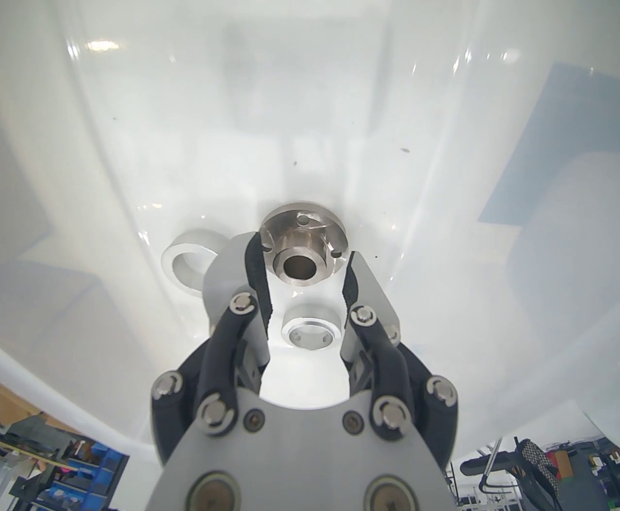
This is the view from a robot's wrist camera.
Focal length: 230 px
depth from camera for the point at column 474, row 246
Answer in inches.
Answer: about 5.7 in
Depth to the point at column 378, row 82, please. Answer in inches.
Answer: about 3.8 in
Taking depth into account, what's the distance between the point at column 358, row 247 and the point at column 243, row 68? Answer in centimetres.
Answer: about 10.9 cm
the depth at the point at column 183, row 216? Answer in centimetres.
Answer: about 14.1 cm
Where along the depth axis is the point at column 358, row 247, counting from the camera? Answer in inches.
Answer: about 5.9 in
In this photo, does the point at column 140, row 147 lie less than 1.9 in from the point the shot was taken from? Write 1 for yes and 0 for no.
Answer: 0
